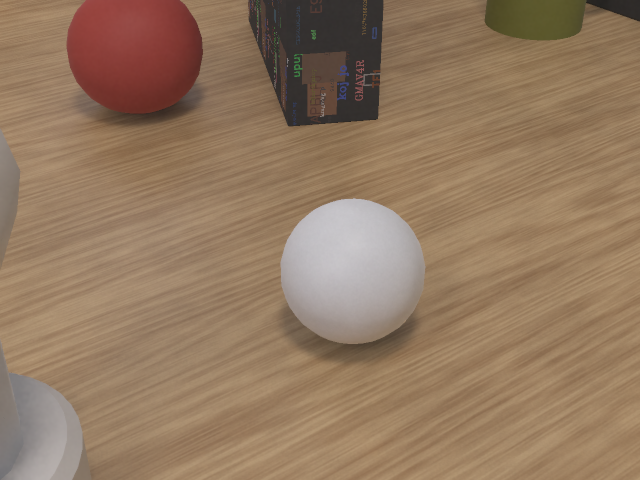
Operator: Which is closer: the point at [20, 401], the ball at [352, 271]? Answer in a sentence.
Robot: Comparing how far the point at [20, 401] and the ball at [352, 271] are from the camera, the nearer is the point at [20, 401].
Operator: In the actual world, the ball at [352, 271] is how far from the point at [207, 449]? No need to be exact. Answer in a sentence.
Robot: The ball at [352, 271] and the point at [207, 449] are 0.08 meters apart.
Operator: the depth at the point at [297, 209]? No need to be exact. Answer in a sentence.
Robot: The z-distance from the camera to the point at [297, 209] is 0.44 meters.
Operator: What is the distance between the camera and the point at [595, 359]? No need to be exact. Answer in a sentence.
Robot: Looking through the camera, the point at [595, 359] is about 0.35 meters away.
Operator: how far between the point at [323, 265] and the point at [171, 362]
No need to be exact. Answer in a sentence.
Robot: distance from the point at [323, 265] to the point at [171, 362] is roughly 0.07 meters
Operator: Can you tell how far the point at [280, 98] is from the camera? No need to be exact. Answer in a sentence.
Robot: Looking through the camera, the point at [280, 98] is about 0.54 meters away.
